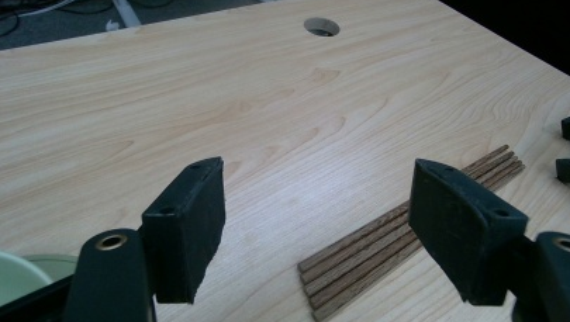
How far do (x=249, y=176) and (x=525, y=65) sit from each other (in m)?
0.42

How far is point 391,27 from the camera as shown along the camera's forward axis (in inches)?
17.15

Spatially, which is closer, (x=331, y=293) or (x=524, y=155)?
(x=331, y=293)

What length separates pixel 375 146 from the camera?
286 millimetres

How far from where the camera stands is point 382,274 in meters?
0.21

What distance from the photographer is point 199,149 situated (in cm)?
26.0

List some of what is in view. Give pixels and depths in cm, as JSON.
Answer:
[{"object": "sticks", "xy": [403, 232], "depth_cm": 22.8}]

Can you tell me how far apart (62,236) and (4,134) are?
115 millimetres

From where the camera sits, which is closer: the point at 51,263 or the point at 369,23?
the point at 51,263

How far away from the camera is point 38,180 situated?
225 mm

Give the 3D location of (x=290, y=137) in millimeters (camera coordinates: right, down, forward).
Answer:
(5, -22, 281)

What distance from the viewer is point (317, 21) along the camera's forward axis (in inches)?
16.56

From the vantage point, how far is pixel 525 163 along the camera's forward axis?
29.6cm

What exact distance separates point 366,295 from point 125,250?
0.18 m

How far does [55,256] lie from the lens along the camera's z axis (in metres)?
0.19

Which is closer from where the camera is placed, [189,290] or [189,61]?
[189,290]

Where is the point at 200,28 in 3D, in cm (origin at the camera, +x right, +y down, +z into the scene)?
(-10.3, -16.2, 37.4)

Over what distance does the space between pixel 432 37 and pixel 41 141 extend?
47.6cm
